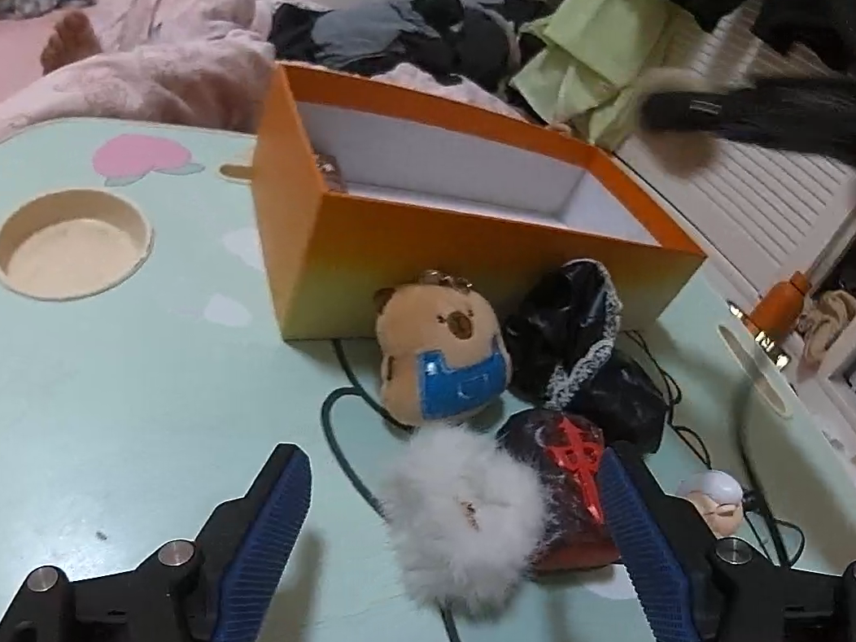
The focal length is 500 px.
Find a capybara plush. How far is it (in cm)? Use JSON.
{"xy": [439, 353], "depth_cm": 17.1}
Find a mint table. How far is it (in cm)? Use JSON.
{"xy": [49, 402], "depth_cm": 12.2}
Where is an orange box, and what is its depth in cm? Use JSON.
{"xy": [456, 255], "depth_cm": 19.1}
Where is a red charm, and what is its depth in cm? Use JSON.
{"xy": [569, 459], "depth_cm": 16.1}
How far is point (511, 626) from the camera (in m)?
0.136
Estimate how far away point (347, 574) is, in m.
0.131
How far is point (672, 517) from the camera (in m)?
0.080
